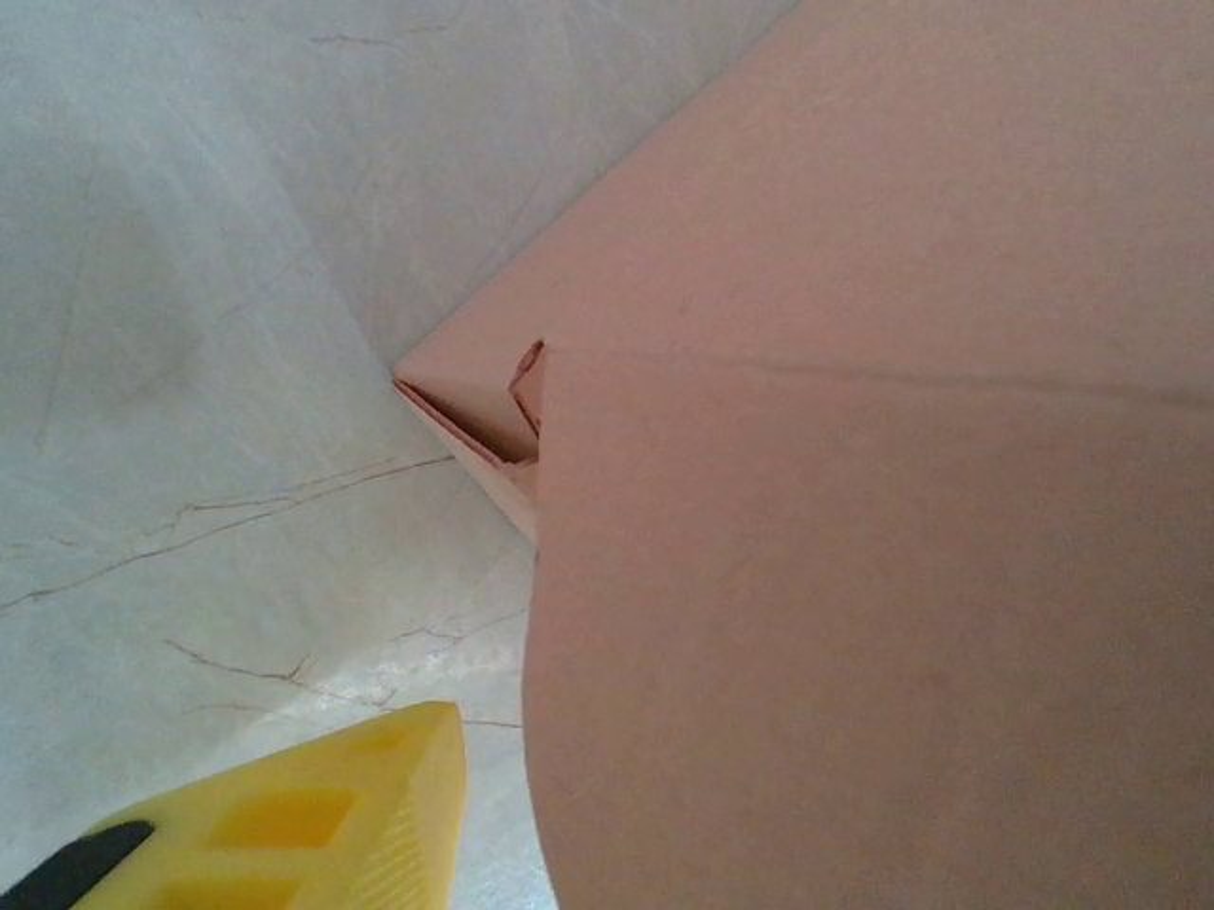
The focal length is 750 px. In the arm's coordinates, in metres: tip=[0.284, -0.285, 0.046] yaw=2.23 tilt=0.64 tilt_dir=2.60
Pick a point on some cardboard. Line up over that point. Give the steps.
Cardboard: pixel (869, 393)
Going straight down, the gripper lands at: (492, 646)
Offset right in the image ≈ -0.004 m
Offset up in the image ≈ 0.049 m
Image right, in the arm's axes = (cos(yaw), sin(yaw)) = (cos(2.23), sin(2.23)) = (-0.612, 0.790)
Image up, in the arm's axes = (-sin(yaw), cos(yaw)) = (-0.790, -0.612)
Move = offset right × image right + offset up × image up = -0.004 × (-0.612, 0.790) + 0.049 × (-0.790, -0.612) = (-0.036, -0.033) m
Goal = tip + move = (0.284, -0.285) + (-0.036, -0.033) = (0.248, -0.318) m
Length of the move = √((-0.036)² + (-0.033)²) = 0.049 m
Lined up to begin with (within 0.02 m)? 0.049 ≥ 0.02, so no
